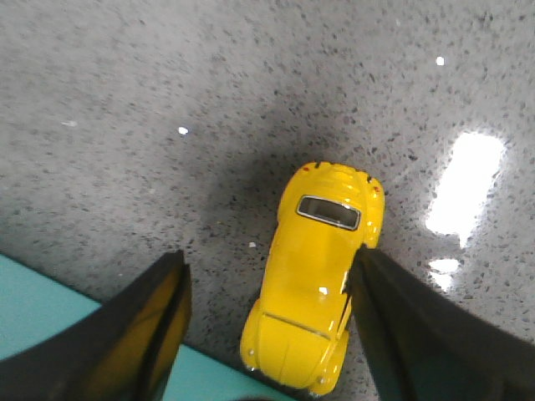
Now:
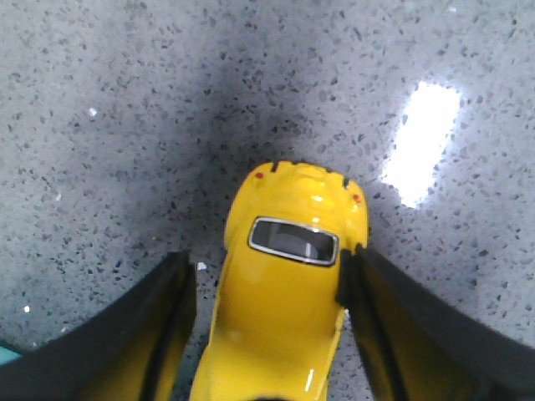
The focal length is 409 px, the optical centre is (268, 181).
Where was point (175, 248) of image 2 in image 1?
[233, 230]
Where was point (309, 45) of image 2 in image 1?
[337, 85]
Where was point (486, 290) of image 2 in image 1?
[472, 268]
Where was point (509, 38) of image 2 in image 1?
[482, 81]
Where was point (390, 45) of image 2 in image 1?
[395, 85]
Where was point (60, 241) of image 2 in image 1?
[150, 223]
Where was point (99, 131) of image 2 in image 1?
[185, 144]
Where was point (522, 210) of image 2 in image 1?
[498, 205]
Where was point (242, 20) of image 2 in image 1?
[290, 69]
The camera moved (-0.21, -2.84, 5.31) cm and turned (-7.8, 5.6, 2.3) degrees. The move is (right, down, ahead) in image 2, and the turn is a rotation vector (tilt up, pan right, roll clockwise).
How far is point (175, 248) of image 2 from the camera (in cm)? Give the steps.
Match in image 1: (233, 230)
Lens distortion: small
With the camera's turn undone = (233, 230) rotated by (7.8, -5.6, -2.3) degrees = (194, 177)
Disparity in y = 177 - 248 = -71 px
Pixels from centre = 177 - 181 = -4 px
Depth = (focal length × move down - pixels from centre × move ahead) / disparity = (409 × (-2.84) - (-4) × 5.31) / (-71) = (-1161.56 - (-21.24)) / (-71) = -1140.32 / (-71) = 16.1 cm
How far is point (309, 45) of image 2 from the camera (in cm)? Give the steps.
Match in image 1: (337, 85)
Lens distortion: small
With the camera's turn undone = (337, 85) rotated by (7.8, -5.6, -2.3) degrees = (293, 23)
Disparity in y = 23 - 45 = -22 px
Pixels from centre = 23 - 181 = -158 px
Depth = (focal length × move down - pixels from centre × move ahead) / disparity = (409 × (-2.84) - (-158) × 5.31) / (-22) = (-1161.56 - (-838.98)) / (-22) = -322.58 / (-22) = 14.7 cm
